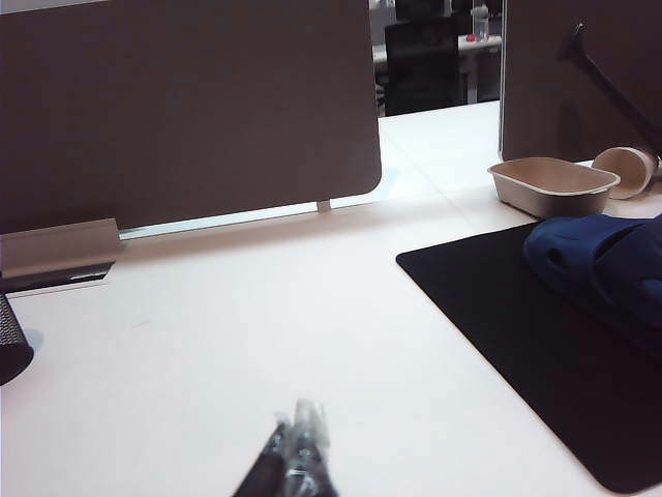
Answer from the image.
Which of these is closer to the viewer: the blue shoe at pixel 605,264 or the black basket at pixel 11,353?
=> the blue shoe
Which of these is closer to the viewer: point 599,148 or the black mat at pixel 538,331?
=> the black mat at pixel 538,331
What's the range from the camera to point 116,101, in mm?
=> 676 mm
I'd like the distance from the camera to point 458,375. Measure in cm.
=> 40.0 cm
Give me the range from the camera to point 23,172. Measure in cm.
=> 70.6 cm
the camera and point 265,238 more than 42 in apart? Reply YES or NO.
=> NO
